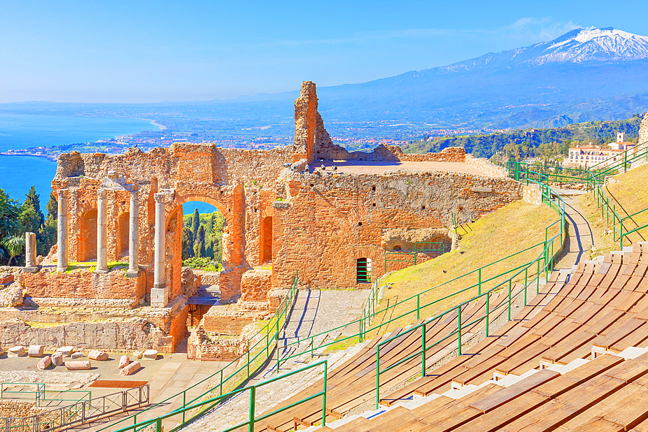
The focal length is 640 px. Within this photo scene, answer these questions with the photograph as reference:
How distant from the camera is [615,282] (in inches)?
435

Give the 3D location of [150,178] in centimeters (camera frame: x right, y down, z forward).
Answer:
(-841, -182, 3081)

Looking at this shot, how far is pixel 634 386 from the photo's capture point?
21.2ft

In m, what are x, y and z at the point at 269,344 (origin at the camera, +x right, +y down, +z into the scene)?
(-1.51, 3.54, 17.53)

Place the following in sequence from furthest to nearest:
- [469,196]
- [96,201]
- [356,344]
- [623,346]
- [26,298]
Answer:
[96,201] → [26,298] → [469,196] → [356,344] → [623,346]

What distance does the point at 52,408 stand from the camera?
1768cm

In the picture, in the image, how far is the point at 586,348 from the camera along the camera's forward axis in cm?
851

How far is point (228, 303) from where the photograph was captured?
25.7 metres

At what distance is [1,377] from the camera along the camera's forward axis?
66.1 feet

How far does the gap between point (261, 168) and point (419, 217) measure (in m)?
13.9

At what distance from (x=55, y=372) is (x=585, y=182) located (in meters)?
19.7

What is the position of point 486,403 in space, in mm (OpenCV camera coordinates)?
(1706, 1970, 6702)

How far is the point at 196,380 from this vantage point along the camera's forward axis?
1954cm

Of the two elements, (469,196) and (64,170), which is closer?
(469,196)

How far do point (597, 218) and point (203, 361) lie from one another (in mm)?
13220

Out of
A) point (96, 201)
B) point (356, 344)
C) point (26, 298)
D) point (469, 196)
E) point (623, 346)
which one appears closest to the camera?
point (623, 346)

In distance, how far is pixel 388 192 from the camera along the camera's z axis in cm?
2120

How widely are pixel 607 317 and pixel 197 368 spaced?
47.9ft

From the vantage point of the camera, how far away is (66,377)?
20.1 m

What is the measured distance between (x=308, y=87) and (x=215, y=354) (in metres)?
12.2

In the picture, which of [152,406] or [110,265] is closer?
[152,406]

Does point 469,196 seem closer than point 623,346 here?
No

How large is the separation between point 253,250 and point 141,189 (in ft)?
24.4
